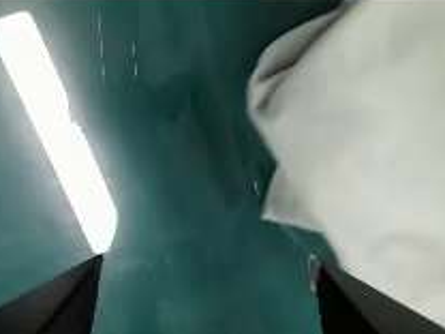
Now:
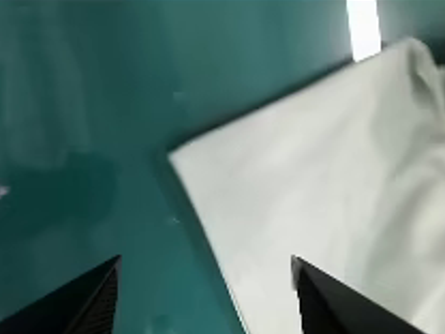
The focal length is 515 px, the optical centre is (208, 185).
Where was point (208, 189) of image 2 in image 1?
out of view
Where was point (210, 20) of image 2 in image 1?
out of view
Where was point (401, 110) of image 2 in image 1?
out of view
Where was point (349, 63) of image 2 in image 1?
out of view
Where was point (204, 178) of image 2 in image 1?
out of view
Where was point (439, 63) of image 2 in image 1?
out of view
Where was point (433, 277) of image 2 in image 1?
out of view
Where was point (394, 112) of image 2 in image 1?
out of view
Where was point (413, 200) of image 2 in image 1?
out of view
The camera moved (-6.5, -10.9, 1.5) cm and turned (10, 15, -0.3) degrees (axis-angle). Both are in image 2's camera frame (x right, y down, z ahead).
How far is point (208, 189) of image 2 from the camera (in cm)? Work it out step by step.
In image 1: out of view, so can't triangulate
Depth by eye ≈ 28.6 cm
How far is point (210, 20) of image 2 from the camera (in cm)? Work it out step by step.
In image 1: out of view, so can't triangulate
Depth by eye ≈ 27.4 cm
